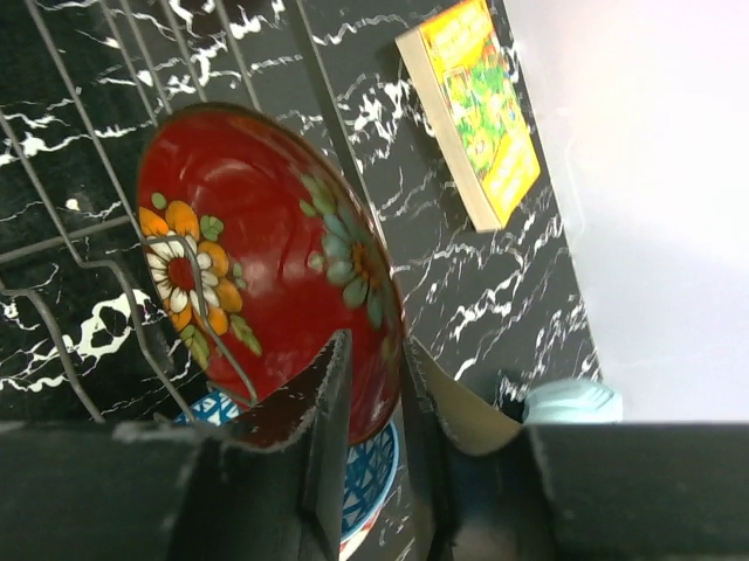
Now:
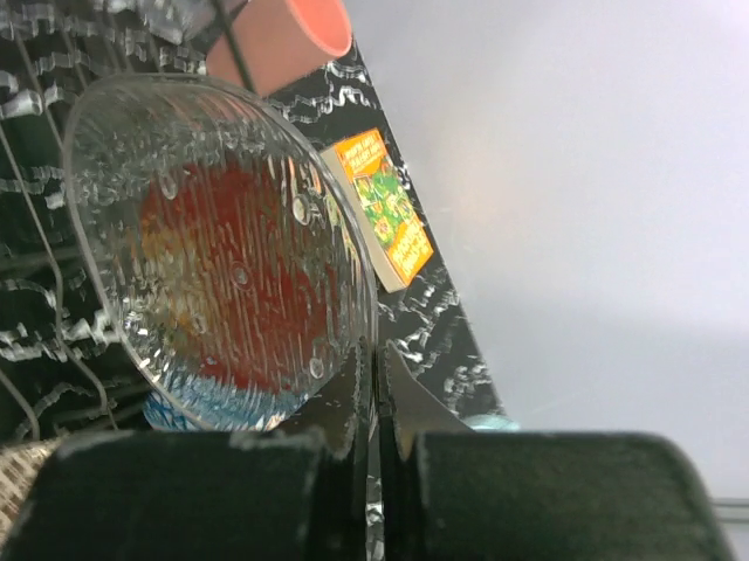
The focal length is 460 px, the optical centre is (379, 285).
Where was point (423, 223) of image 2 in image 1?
[530, 130]
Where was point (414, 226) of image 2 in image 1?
[521, 138]
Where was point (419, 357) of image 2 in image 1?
[508, 307]
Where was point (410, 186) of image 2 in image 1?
[518, 76]
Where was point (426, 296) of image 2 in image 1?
[524, 229]
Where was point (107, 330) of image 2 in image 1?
[98, 338]
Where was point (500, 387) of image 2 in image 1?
[596, 330]
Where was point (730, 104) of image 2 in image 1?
out of view
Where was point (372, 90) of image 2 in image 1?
out of view
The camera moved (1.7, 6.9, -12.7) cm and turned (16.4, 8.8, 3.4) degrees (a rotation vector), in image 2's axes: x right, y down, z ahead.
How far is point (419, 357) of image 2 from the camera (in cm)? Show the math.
Same point in image 1: (508, 307)
Lens distortion: small
With the camera's turn undone = (508, 307) rotated by (-16.4, -8.8, -3.4) degrees = (444, 436)
Shift in y = 436 - 357 = 79 px
Pixels from centre = 436 - 285 = 151 px
Depth = (focal length * move down - pixels from centre * move ahead) / shift = (460 * 6.9 - 151 * (-12.7)) / 79 = (3174 - (-1917.7)) / 79 = 5091.7 / 79 = 64.5 cm
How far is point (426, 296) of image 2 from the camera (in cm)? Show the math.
Same point in image 1: (524, 229)
Lens distortion: small
With the camera's turn undone = (524, 229) rotated by (-16.4, -8.8, -3.4) degrees = (450, 355)
Shift in y = 355 - 296 = 59 px
Pixels from centre = 355 - 285 = 70 px
Depth = (focal length * move down - pixels from centre * move ahead) / shift = (460 * 6.9 - 70 * (-12.7)) / 59 = (3174 - (-889)) / 59 = 4063 / 59 = 68.9 cm
